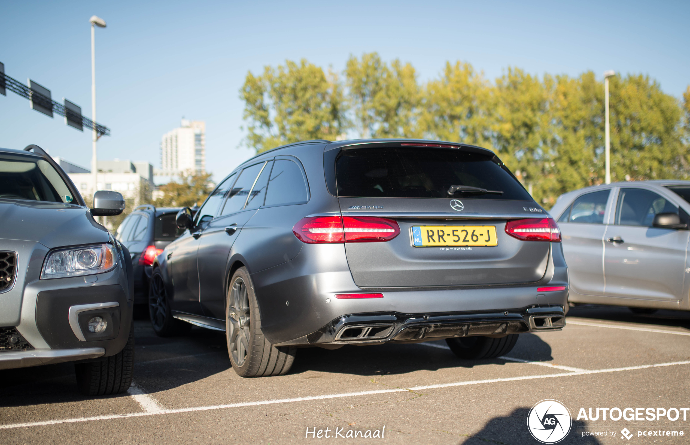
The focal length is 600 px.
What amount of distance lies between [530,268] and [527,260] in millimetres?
58

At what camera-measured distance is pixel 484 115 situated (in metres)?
45.8

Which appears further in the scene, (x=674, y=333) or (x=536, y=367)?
(x=674, y=333)

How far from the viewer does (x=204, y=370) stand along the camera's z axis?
16.0ft

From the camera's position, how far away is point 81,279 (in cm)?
353

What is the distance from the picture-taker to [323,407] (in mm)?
3633

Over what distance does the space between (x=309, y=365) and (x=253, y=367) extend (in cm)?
82

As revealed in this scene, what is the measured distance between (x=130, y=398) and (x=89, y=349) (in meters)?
0.58

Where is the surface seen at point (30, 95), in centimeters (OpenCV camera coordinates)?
(-1066, -432, 2038)

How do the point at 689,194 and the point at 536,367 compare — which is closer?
the point at 536,367

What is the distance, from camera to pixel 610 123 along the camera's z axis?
41058 mm

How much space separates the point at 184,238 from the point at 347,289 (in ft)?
10.6

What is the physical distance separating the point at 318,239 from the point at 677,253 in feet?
15.7

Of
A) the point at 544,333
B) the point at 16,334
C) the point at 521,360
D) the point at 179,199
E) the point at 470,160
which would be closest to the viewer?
the point at 16,334

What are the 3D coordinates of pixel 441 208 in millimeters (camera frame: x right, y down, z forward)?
(620, -87, 3846)

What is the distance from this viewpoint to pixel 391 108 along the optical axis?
4916 cm

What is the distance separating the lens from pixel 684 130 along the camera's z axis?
37.8m

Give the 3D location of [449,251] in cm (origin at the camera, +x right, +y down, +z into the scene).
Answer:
(66, 18, 383)

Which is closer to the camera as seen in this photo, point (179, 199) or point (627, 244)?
point (627, 244)

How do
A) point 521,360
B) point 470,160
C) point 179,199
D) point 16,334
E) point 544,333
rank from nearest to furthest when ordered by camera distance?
point 16,334, point 470,160, point 521,360, point 544,333, point 179,199

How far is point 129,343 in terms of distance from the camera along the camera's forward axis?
12.9ft

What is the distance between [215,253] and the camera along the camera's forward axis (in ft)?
16.9

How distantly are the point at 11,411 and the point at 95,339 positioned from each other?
0.69 meters
